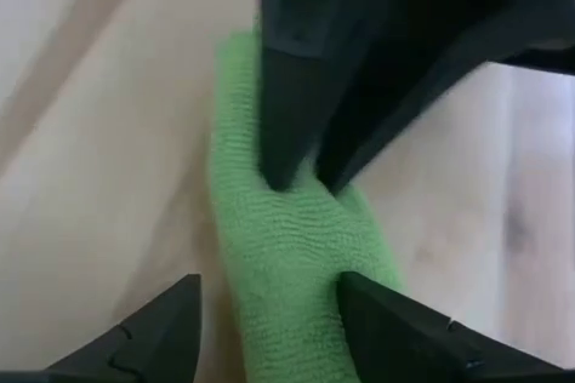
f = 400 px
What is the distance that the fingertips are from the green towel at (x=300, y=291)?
approximately 0.3 inches
